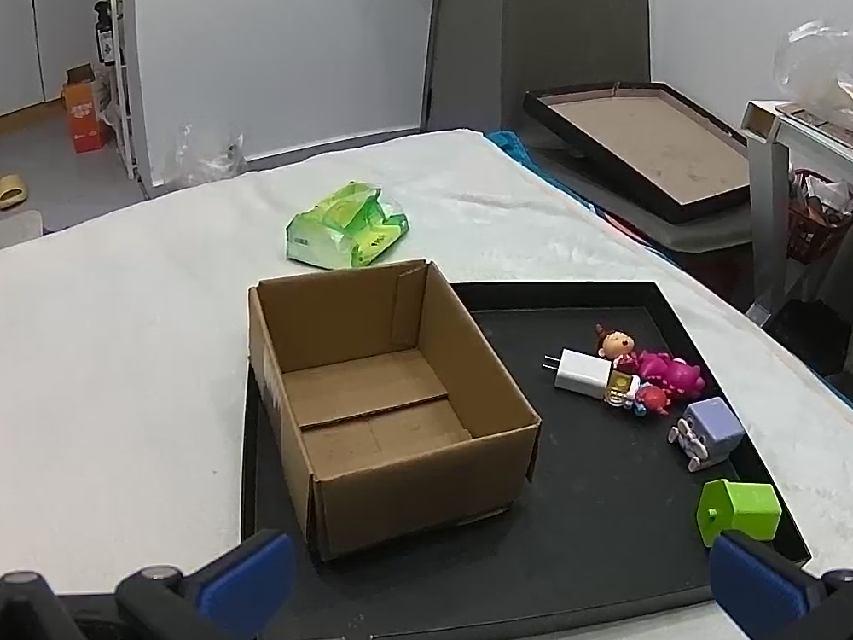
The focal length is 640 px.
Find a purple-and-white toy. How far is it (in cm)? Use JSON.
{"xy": [707, 428], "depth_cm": 50.1}
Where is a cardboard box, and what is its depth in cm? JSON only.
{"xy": [404, 428], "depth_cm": 49.8}
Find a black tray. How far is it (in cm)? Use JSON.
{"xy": [598, 540], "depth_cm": 45.7}
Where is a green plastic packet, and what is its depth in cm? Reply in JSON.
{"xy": [351, 224], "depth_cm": 69.9}
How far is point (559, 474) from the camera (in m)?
0.498
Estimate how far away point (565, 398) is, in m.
0.559
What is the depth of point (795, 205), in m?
0.800
